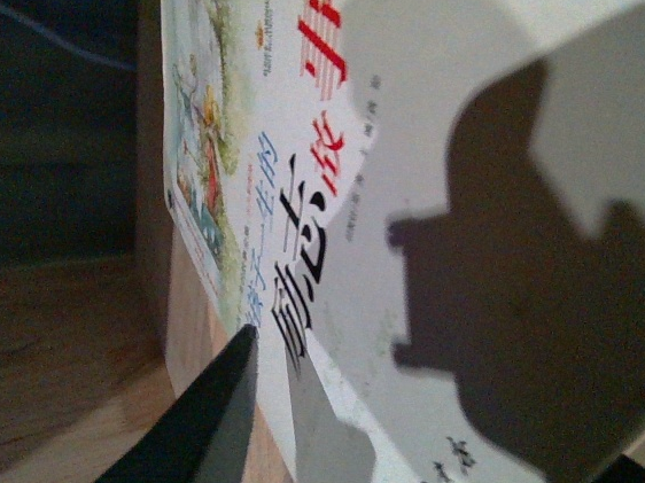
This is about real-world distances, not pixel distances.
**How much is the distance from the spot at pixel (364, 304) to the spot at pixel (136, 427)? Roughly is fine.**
Roughly 27 centimetres.

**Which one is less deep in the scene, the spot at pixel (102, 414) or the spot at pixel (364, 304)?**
The spot at pixel (364, 304) is in front.

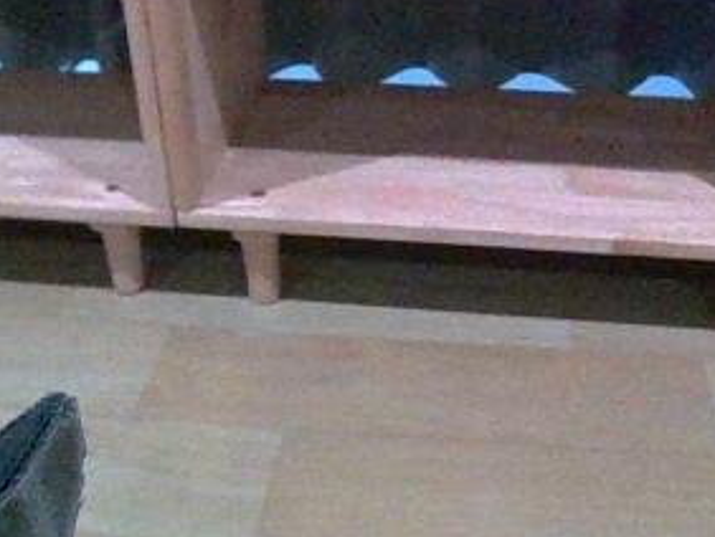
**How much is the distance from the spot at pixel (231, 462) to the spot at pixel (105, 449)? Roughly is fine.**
Roughly 10 centimetres.

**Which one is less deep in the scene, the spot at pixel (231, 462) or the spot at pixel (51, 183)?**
The spot at pixel (231, 462) is in front.

